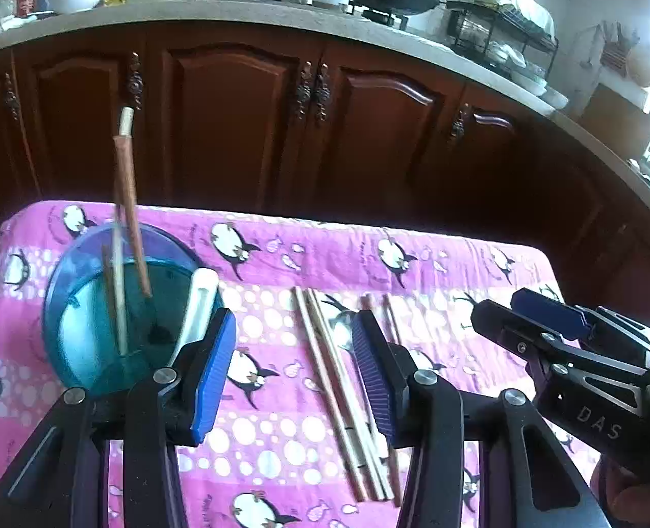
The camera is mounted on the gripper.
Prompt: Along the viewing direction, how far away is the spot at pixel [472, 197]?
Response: Roughly 978 mm.

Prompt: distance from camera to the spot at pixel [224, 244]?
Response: Roughly 327 mm.

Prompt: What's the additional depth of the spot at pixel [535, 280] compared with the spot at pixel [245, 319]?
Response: Roughly 125 mm.

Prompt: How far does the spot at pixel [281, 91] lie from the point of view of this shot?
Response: Roughly 639 mm.

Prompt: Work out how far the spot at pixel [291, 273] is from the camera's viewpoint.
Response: Roughly 349 mm.

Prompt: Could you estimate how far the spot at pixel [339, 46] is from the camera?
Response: Roughly 575 mm.

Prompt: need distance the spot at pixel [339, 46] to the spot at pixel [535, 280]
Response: Roughly 612 mm.

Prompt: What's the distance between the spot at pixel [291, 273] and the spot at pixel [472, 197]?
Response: Roughly 863 mm.

